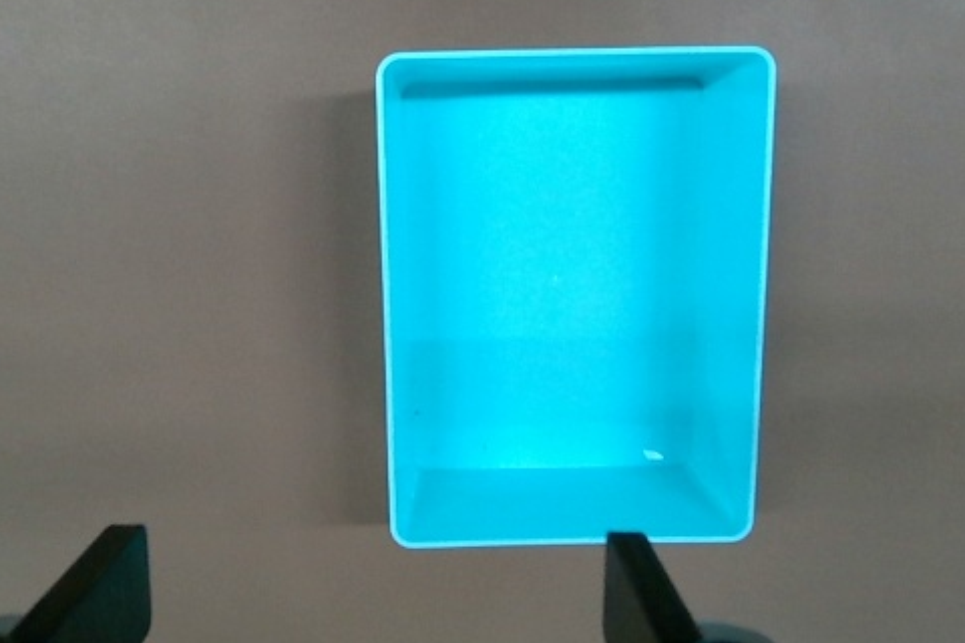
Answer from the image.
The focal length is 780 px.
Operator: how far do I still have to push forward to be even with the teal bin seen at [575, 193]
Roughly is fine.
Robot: Roughly 0.41 m ahead of the tips.
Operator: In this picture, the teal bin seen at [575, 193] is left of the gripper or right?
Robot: Hmm, right.
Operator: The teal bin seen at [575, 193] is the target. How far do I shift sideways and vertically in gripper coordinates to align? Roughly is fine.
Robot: The gripper should go 0.12 m right and 0.06 m up.
